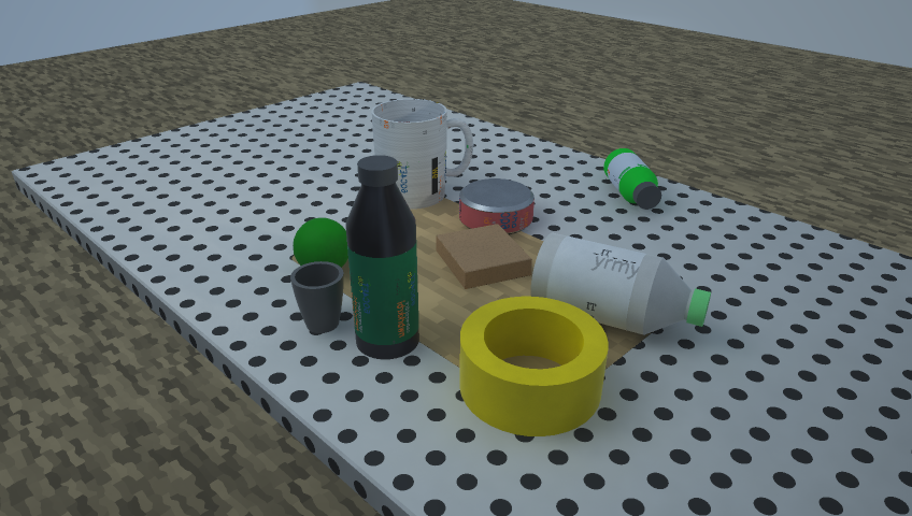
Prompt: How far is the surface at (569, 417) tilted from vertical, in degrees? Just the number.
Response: 0

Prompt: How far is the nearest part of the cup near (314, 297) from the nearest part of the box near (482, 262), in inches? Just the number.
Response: 4.7

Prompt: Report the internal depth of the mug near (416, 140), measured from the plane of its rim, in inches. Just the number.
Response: 3.9

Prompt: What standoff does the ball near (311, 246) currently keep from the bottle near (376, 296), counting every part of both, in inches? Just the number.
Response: 3.2

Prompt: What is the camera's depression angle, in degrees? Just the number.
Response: 30

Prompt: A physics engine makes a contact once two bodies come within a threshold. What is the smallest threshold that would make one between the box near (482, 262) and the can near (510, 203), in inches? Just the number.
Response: 0.2

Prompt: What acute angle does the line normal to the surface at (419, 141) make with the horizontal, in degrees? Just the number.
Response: 1

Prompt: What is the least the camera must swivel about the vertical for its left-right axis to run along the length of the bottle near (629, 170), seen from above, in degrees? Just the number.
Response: 83

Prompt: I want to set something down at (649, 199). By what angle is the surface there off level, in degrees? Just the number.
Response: 90

